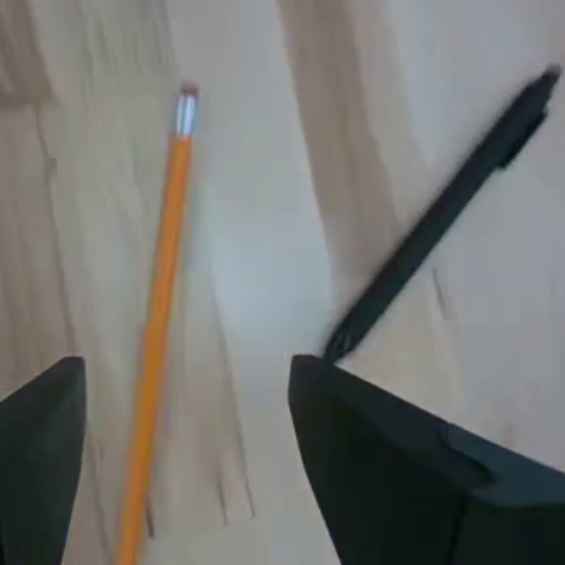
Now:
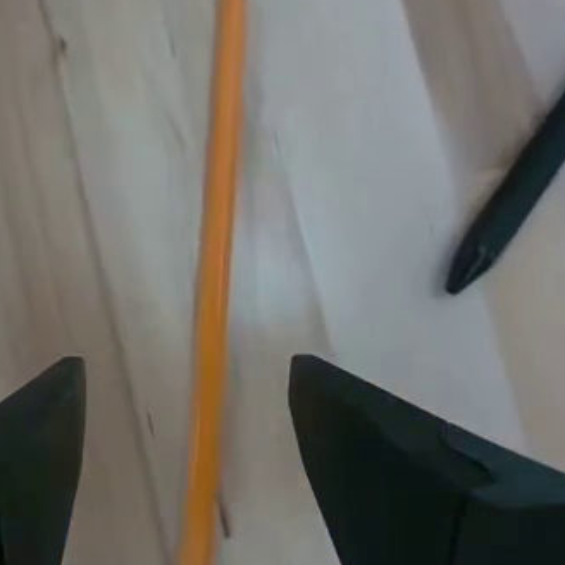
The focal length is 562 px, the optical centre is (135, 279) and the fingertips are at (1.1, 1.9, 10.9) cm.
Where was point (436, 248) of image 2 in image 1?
[318, 331]
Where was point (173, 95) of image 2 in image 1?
[132, 208]
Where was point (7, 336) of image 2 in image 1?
out of view
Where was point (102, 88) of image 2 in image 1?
[81, 198]
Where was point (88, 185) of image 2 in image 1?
[65, 267]
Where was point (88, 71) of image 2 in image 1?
[71, 185]
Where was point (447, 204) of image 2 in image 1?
[327, 299]
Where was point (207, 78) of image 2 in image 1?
[159, 198]
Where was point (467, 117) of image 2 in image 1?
[348, 239]
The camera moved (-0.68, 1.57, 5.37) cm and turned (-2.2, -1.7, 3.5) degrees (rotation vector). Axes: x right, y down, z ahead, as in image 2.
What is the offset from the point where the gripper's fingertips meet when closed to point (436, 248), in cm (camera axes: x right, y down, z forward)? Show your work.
Same point in image 1: (318, 331)
Lens distortion: small
Corrected for the turn = (318, 331) rotated by (2.2, 1.7, -3.5) degrees = (338, 298)
Disparity in x = 338 − 436 = -98 px
Pixels from centre = 338 − 135 = 203 px
Depth = (focal length × move right − pixels from centre × move ahead) ÷ disparity = (562 × (-0.68) − 203 × 5.37) ÷ (-98) = (-382.16 − 1090.11) ÷ (-98) = -1472.27 ÷ (-98) = 15.0 cm
Right of the camera = (x − centre x) × depth ÷ focal length = (436 − 135) × 15.0 ÷ 562 = 8.0 cm
Down from the camera = (y − centre y) × depth ÷ focal length = (248 − 279) × 15.0 ÷ 562 = -0.8 cm
From the fingertips = (right, down, depth) − fingertips = (8.0, -0.8, 15.0) − (1.1, 1.9, 10.9) = (6.9, -2.7, 4.1) cm
Would closing now pinch that exact spot? no
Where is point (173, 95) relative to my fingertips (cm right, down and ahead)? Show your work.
Same point in image 1: (132, 208)
Lens distortion: small
Corrected for the turn = (132, 208) rotated by (2.2, 1.7, -3.5) degrees = (144, 186)
Disparity in y = 186 − 95 = 91 px
Pixels from centre = 186 − 279 = -93 px
Depth = (focal length × move down − pixels from centre × move ahead) ÷ disparity = (562 × 1.57 − (-93) × 5.37) ÷ 91 = (882.34 − (-499.41)) ÷ 91 = 1381.75 ÷ 91 = 15.2 cm
Right of the camera = (x − centre x) × depth ÷ focal length = (173 − 135) × 15.2 ÷ 562 = 1.0 cm
Down from the camera = (y − centre y) × depth ÷ focal length = (95 − 279) × 15.2 ÷ 562 = -5.0 cm
From the fingertips = (right, down, depth) − fingertips = (1.0, -5.0, 15.2) − (1.1, 1.9, 10.9) = (-0.1, -6.9, 4.3) cm
Would closing now pinch that exact spot? no
